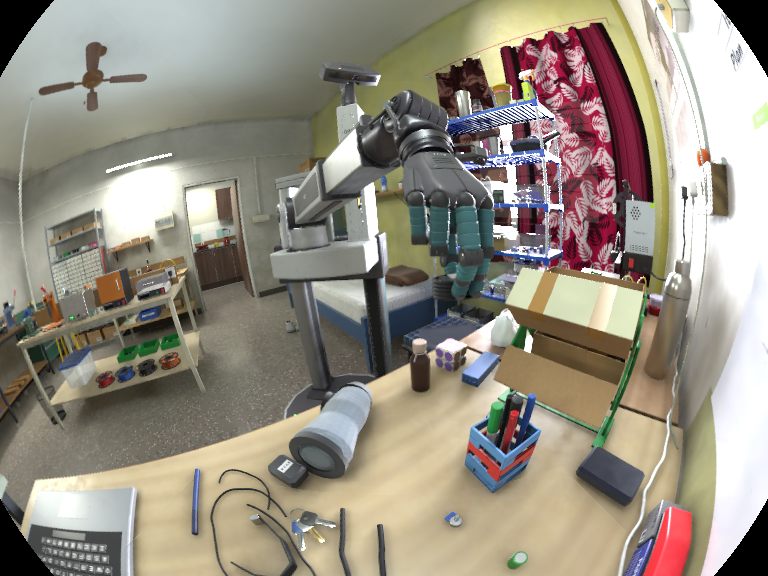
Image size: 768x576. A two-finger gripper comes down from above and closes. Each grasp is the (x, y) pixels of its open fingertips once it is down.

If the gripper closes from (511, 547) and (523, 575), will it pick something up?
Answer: Yes

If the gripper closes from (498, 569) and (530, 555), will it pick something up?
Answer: Yes

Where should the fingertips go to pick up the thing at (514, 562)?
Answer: [[504, 553], [525, 571]]

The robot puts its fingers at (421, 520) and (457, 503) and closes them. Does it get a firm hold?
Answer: No

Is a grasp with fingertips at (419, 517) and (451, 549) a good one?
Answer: No

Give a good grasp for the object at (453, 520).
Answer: [[438, 505], [470, 535]]

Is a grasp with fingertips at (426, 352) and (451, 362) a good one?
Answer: No

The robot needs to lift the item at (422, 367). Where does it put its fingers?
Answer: [[407, 356], [431, 355]]

